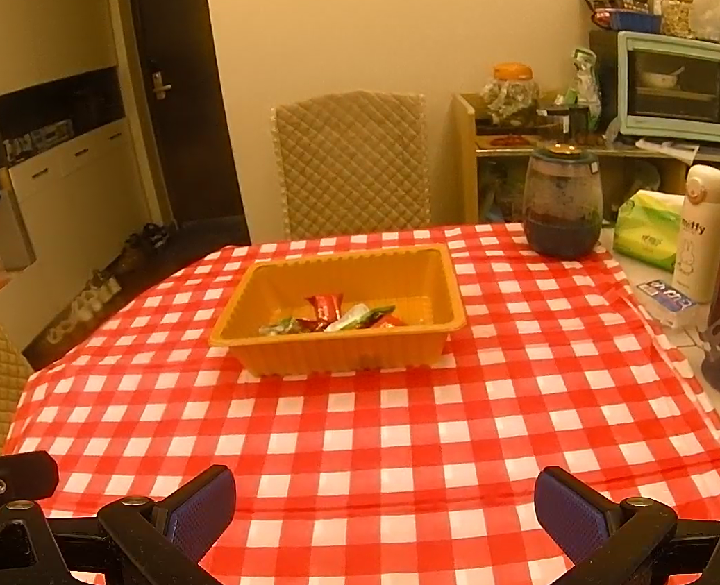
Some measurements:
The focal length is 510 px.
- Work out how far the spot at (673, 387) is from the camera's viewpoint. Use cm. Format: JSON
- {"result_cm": 47.7}
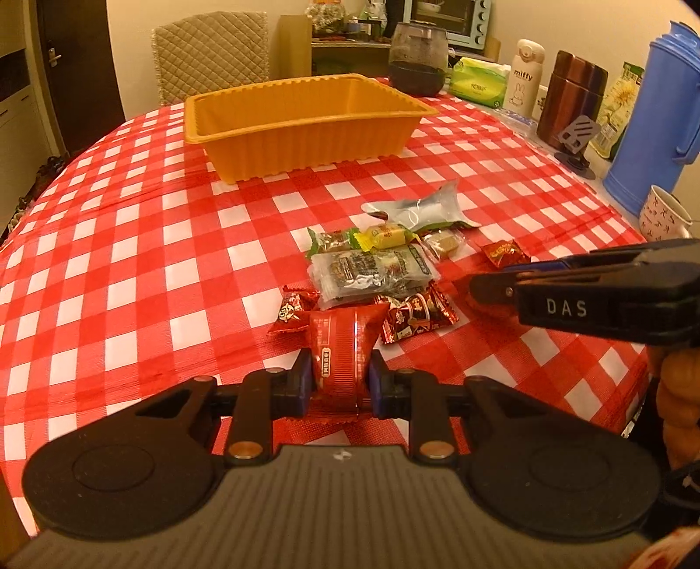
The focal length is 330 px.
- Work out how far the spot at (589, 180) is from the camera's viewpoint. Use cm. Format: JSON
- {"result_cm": 42.4}
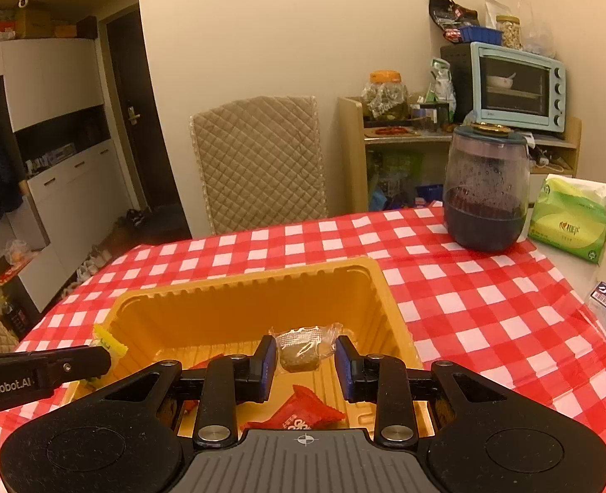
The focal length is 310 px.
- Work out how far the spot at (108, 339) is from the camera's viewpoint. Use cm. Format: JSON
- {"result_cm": 17.8}
